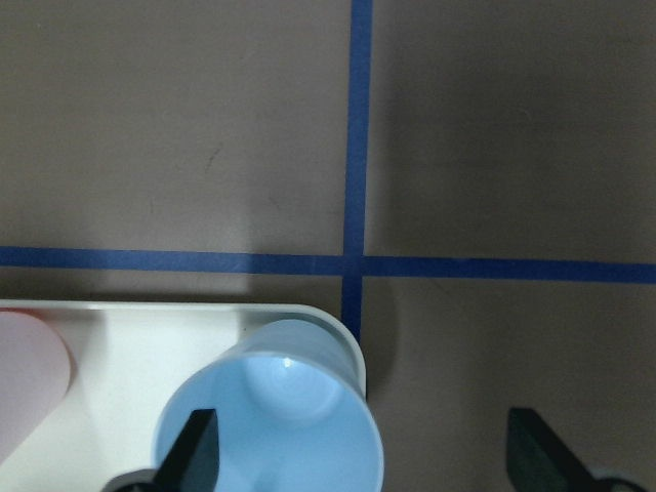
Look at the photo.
What's the distance to the light blue cup seen at (276, 431) from the camera position (inches)?

9

left or right to line up w/ the light blue cup seen at (276, 431)?

left

